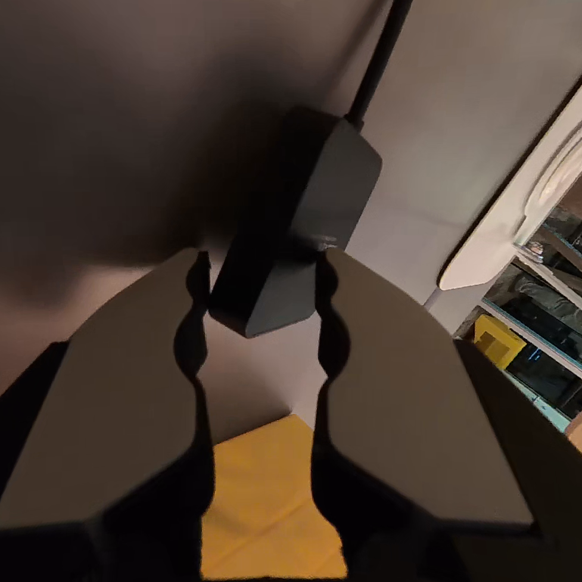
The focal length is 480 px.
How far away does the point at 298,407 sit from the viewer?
1.033 feet

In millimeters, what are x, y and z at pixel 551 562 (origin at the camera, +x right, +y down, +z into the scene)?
(32, 33, 61)

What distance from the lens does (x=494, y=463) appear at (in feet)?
0.238

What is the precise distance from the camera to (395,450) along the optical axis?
7.4 centimetres

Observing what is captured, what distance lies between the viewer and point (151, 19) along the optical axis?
90 mm

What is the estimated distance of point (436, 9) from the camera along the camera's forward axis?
0.149 m

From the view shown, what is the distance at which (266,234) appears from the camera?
126 millimetres

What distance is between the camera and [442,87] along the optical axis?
18.2 cm

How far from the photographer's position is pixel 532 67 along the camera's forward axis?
0.226 meters

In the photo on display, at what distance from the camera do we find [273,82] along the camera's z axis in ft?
0.401

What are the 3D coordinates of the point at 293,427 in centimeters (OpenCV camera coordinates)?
(0.1, 8.3, 29.6)
